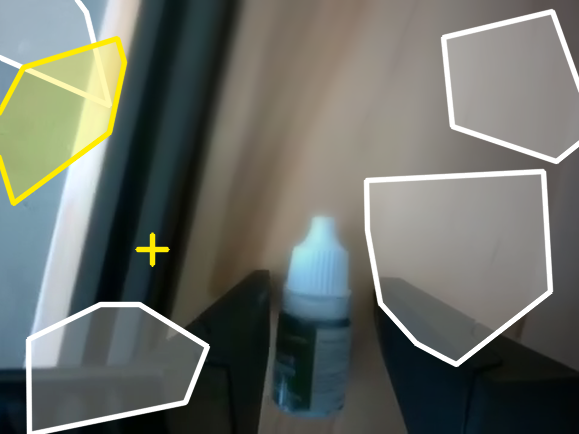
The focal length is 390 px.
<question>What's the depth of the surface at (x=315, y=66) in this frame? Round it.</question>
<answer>Roughly 11cm</answer>
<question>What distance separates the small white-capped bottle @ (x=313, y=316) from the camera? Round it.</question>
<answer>Roughly 9cm</answer>
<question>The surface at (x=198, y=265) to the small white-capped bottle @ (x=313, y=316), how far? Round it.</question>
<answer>Roughly 4cm</answer>
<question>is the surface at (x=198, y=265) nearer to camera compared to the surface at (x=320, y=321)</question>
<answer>No</answer>
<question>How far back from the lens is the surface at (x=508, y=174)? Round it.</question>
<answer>Roughly 10cm</answer>
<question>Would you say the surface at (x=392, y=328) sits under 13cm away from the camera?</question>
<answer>Yes</answer>
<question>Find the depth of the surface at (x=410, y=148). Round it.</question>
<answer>Roughly 11cm</answer>
